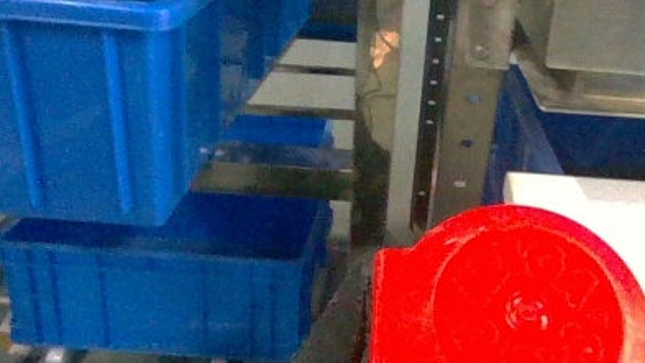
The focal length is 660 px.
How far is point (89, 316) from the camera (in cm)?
90.7
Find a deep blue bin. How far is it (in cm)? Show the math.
Pixel: (209, 284)
Endpoints: (2, 264), (310, 281)
Size in the image = sqrt((310 - 2)^2 + (281 - 264)^2) = 308 px
Physical size ≈ 40.4 cm
Depth = focal length * physical size / size in the image = 660 * 40.4 / 308 = 86.6 cm
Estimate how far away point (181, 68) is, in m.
0.478
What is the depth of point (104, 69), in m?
0.431
